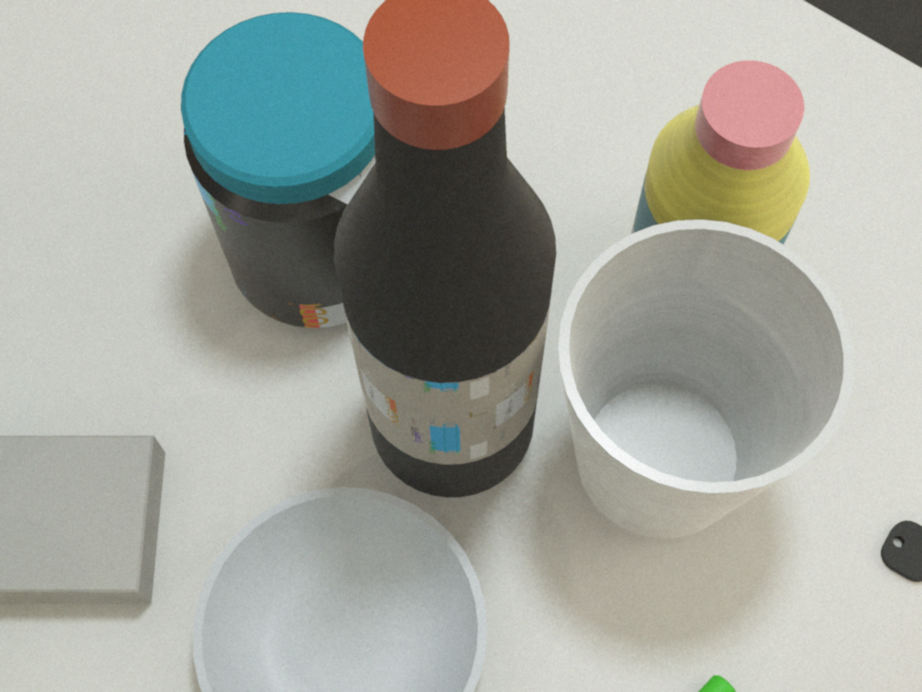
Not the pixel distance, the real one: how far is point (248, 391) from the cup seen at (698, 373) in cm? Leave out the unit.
16.4

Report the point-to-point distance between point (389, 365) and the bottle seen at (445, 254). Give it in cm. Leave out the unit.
5.7

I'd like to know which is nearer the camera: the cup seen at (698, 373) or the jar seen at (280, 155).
jar

